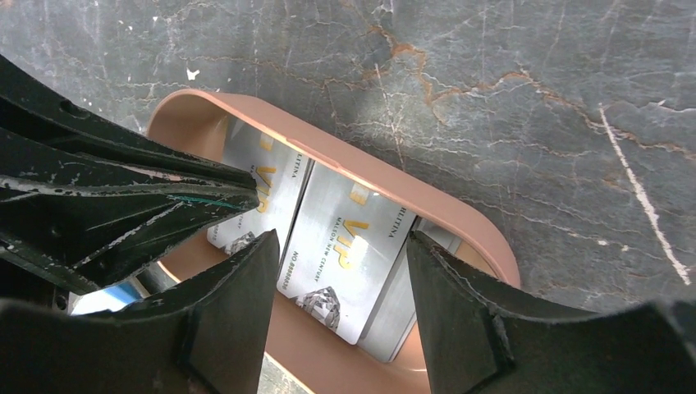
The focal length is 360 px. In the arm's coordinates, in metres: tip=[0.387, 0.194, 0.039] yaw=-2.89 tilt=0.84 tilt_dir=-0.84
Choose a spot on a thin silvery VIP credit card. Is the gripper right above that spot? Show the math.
Thin silvery VIP credit card: at (351, 227)
Where the gripper would land: (360, 228)
Offset right in the picture ≈ -0.005 m
Offset up in the picture ≈ -0.001 m
Picture right, in the arm's axes = (cos(yaw), sin(yaw)) = (cos(-2.89), sin(-2.89)) = (-0.969, -0.249)
Picture up, in the arm's axes = (-sin(yaw), cos(yaw)) = (0.249, -0.969)
Move = offset right × picture right + offset up × picture up = -0.005 × (-0.969, -0.249) + (-0.001) × (0.249, -0.969) = (0.005, 0.002) m
New position = tip + move = (0.387, 0.194) + (0.005, 0.002) = (0.392, 0.196) m
Distance to move = √(0.005² + 0.002²) = 0.005 m
Lined up (within 0.02 m)? 0.005 < 0.02, so yes
